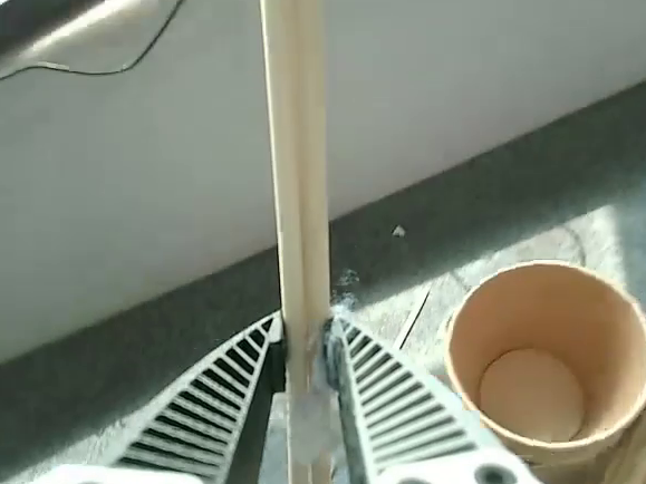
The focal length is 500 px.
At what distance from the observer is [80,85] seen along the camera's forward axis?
321 millimetres

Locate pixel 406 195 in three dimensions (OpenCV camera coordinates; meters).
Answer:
(0.081, -0.045, 0.490)

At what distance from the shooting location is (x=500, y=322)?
24.6 cm

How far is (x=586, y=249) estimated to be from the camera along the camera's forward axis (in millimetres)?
406

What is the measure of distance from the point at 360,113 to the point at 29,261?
309 mm

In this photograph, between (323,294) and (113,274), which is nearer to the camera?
(323,294)

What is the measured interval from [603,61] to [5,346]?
63.0cm

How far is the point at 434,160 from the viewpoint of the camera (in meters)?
0.477

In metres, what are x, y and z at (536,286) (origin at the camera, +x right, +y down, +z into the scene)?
(0.095, 0.020, 0.225)

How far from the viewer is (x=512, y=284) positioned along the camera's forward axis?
0.224m

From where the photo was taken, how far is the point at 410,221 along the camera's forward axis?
473 mm

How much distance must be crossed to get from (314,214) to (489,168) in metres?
0.392

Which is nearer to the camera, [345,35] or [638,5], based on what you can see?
[345,35]

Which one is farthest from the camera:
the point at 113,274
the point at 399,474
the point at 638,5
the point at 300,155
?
the point at 113,274

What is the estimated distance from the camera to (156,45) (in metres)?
0.312

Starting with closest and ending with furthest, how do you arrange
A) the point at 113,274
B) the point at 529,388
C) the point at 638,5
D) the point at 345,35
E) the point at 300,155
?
1. the point at 300,155
2. the point at 529,388
3. the point at 345,35
4. the point at 638,5
5. the point at 113,274

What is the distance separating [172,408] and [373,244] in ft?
1.258

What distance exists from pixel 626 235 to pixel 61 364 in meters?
0.533

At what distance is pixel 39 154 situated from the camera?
0.356m

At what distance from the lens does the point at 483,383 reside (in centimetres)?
27.1

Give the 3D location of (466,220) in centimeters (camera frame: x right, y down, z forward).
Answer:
(12.9, -2.0, 45.4)

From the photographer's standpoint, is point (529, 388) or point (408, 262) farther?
point (408, 262)

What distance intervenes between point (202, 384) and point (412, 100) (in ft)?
1.166
